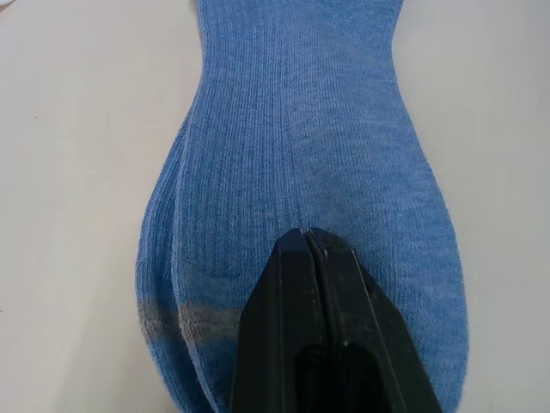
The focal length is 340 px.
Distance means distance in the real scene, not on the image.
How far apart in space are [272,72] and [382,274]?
0.087 metres

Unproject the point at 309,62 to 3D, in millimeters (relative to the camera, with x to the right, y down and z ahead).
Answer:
(14, -55, 131)

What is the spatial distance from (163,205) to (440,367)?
8.3 cm

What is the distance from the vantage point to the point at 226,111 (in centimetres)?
12.0

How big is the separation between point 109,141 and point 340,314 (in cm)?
11.1

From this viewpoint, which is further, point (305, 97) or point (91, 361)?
point (305, 97)

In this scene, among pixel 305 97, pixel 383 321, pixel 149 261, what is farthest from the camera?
pixel 305 97

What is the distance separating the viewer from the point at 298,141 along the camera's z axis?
11.4 centimetres

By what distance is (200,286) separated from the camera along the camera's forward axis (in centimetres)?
8.3

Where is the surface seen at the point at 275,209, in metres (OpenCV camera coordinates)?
(0.001, 0.001, 0.102)

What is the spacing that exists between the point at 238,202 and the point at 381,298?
0.052 m

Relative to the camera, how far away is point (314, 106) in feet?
0.396

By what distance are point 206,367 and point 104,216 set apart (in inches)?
2.65

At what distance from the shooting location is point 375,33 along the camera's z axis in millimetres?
140

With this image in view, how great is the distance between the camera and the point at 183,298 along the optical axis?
79mm

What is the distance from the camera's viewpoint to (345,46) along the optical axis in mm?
134

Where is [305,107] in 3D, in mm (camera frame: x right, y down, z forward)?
(12, -35, 121)

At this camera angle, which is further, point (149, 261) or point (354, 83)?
point (354, 83)

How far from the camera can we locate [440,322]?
3.26 inches

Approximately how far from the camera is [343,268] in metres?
0.069

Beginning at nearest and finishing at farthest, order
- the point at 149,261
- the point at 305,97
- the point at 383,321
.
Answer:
the point at 383,321 < the point at 149,261 < the point at 305,97

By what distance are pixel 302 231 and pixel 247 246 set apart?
0.016m
